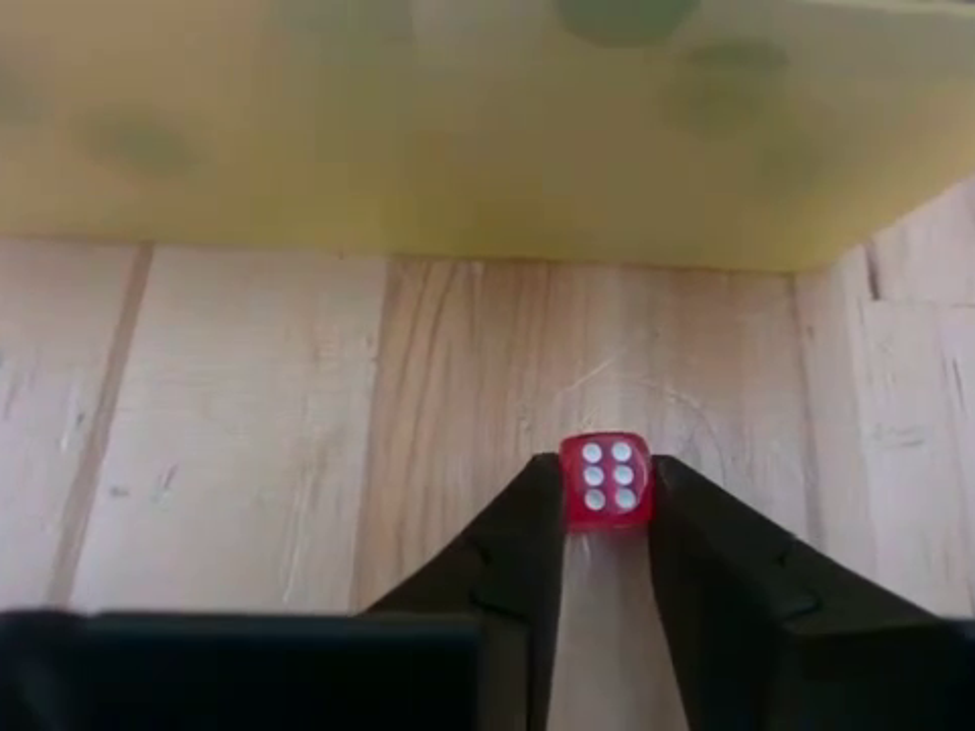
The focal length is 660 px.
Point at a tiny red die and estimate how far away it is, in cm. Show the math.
Position in the image: (604, 484)
Endpoints: (604, 432), (609, 529)
Size in the image = sqrt((609 - 604)**2 + (529 - 432)**2) = 97 px
Real size ~ 1.5 cm
Depth = focal length * real size / size in the image = 660 * 1.5 / 97 = 10.2 cm
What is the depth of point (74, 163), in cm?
9.4
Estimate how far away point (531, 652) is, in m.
0.06
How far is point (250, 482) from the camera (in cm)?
11.0
